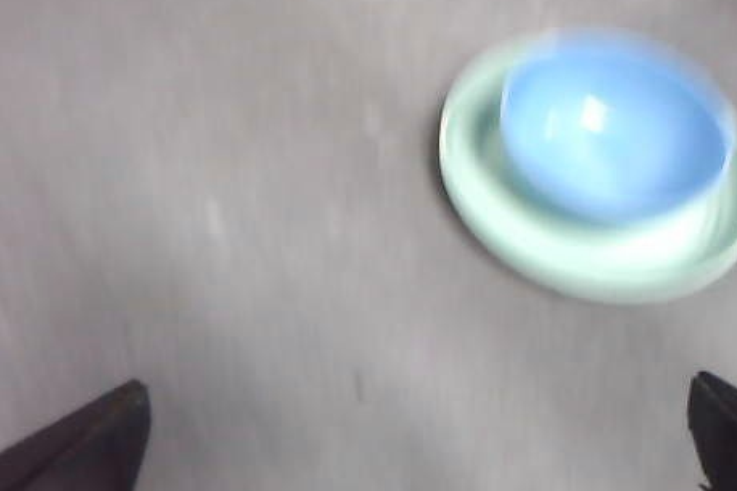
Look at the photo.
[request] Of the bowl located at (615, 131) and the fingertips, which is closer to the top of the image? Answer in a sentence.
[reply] The bowl located at (615, 131) is nearer the top of the image than the fingertips.
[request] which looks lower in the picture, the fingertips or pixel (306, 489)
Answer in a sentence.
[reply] In the picture, pixel (306, 489) appears lower than the fingertips.
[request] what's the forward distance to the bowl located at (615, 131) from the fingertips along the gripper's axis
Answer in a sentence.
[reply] The approach depth from the fingertips to the bowl located at (615, 131) is about 36.3 cm.
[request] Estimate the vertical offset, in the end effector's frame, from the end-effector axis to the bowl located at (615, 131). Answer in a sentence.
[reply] The up/down move of the end effector in its own frame that lines it up with the bowl located at (615, 131) is 4.1 cm down.
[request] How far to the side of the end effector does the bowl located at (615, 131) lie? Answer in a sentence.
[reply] Laterally, the bowl located at (615, 131) lies away from the gripper tips by 12.5 cm right.
